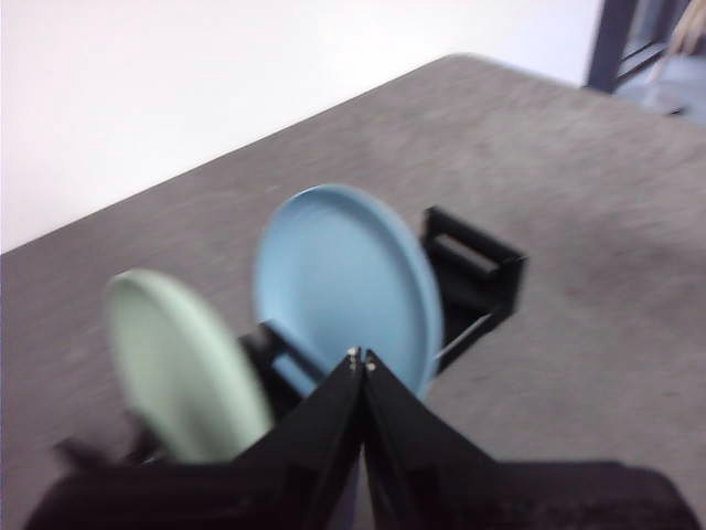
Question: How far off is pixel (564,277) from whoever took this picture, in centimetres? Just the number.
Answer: 54.2

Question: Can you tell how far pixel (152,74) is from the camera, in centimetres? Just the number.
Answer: 65.2

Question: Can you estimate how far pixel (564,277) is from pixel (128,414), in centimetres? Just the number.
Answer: 46.0

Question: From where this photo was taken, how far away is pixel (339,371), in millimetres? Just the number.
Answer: 116

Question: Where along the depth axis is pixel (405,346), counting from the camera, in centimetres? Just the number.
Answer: 37.5

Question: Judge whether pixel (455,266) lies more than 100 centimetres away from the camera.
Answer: no

